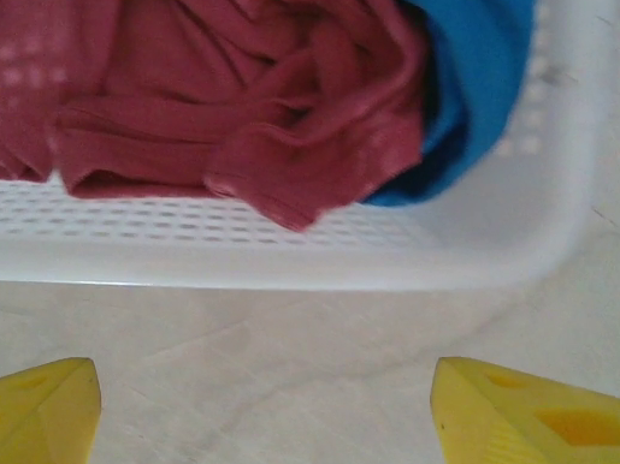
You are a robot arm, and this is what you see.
How much does the wrist need to advance for the fingertips to be even with the basket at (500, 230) (centimeters)?
Answer: 8.9 cm or so.
Relative to my fingertips, how far to the side is the basket (centimeters)?
Answer: 9.0 cm to the right or so.
Teleop question: on the wrist feed, do I drive up or down to aim at the red cloth at (232, 55)?
Answer: I'd say up.
From the wrist camera, does the red cloth at (232, 55) show up left or right of the gripper?
Answer: Pretty sure it's left.
What forward advance puts the fingertips level with the red cloth at (232, 55) (centimeters)?
Answer: Approximately 17.5 cm.
